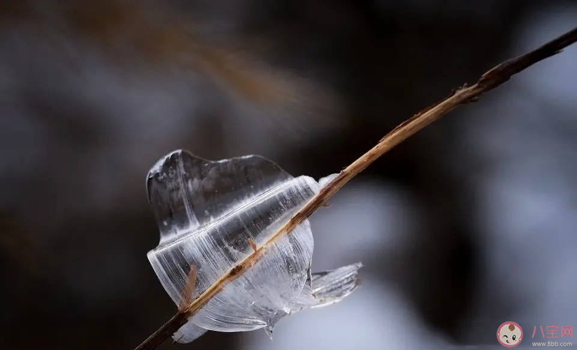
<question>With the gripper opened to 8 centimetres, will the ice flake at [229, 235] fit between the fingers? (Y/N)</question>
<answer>Y</answer>
